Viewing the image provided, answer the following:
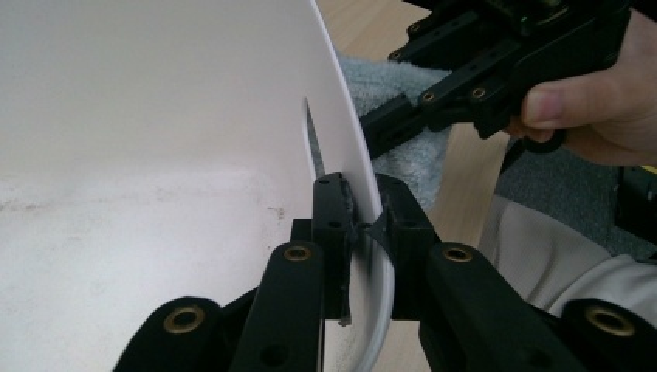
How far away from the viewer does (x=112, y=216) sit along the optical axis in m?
0.226

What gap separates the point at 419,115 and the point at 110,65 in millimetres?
175

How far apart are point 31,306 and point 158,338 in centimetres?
20.6

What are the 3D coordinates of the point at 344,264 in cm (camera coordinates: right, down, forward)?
(0.4, 1.8, 7.9)

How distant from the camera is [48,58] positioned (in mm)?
188

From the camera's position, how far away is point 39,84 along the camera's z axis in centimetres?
19.6

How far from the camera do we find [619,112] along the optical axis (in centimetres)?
14.4

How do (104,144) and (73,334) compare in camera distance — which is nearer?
(73,334)

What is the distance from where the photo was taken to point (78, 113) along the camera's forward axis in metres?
0.211

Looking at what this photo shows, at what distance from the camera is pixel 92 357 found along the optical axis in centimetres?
17.9

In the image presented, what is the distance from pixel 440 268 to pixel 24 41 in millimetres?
240

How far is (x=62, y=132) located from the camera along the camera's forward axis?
0.712 feet

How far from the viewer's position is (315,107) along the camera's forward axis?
150 mm

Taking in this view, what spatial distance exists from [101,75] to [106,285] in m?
0.125

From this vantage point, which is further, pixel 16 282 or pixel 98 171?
pixel 98 171

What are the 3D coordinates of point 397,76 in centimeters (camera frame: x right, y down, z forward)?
(3.4, -5.4, 16.6)

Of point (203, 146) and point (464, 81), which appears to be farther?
point (203, 146)

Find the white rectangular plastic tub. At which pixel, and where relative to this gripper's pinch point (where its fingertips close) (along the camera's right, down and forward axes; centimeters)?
(192, 93), offset (-9.3, -6.5, 9.4)
